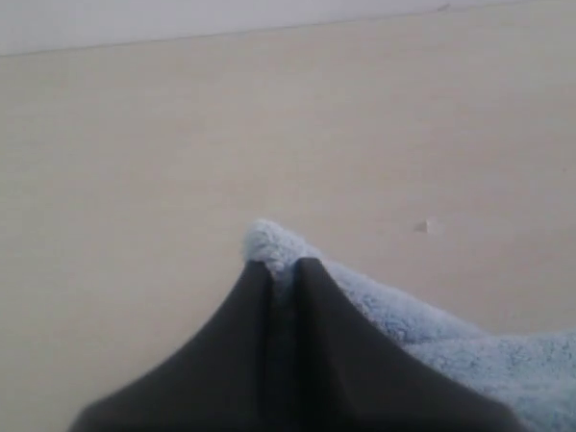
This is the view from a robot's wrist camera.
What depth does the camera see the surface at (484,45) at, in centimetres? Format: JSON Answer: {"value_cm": 70.3}
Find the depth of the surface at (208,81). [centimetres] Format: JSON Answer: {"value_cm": 67.0}
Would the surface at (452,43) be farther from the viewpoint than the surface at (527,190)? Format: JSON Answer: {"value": true}
